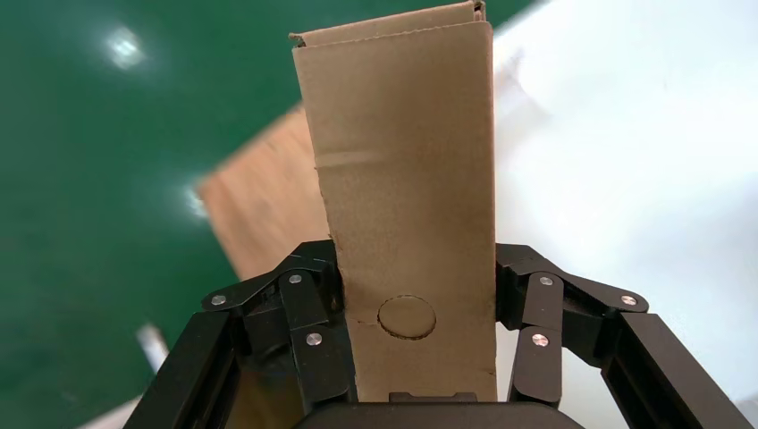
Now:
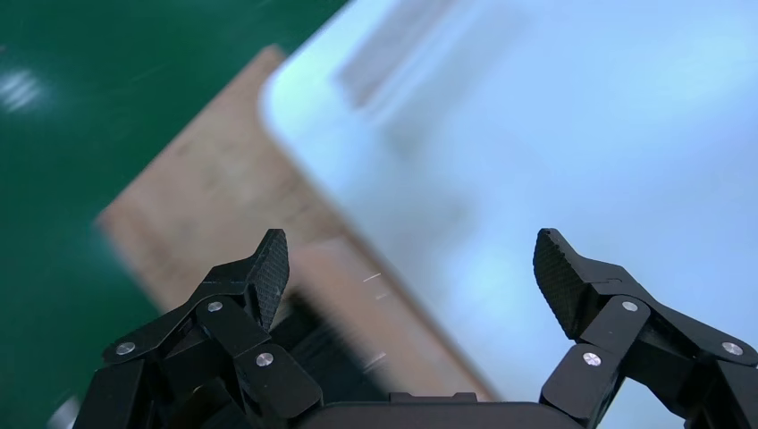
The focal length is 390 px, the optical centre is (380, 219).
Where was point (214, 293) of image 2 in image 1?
on the gripper
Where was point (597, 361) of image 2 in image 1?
on the gripper
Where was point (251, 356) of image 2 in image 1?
on the gripper
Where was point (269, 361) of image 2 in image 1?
on the gripper
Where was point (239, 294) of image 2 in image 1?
on the gripper
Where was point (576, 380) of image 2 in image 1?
on the gripper
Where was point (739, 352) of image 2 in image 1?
on the gripper
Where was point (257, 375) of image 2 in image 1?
on the gripper
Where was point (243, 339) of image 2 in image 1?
on the gripper
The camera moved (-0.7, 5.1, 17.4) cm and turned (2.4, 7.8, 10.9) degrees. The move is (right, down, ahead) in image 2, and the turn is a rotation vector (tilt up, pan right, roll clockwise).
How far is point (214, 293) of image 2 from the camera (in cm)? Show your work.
Match in image 1: it moves with the camera, so can't triangulate
Depth by eye ≈ 11.4 cm
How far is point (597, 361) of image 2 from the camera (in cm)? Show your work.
Match in image 1: it moves with the camera, so can't triangulate
Depth by eye ≈ 8.5 cm
